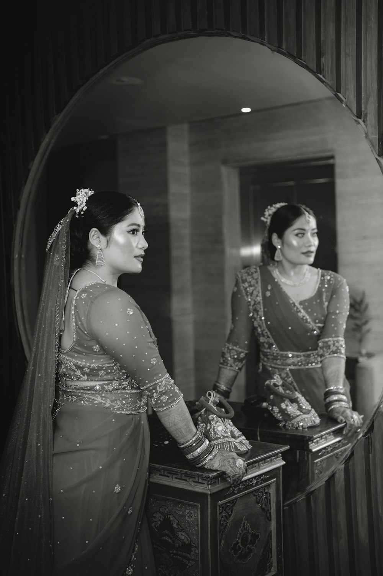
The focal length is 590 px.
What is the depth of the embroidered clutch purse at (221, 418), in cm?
191.1
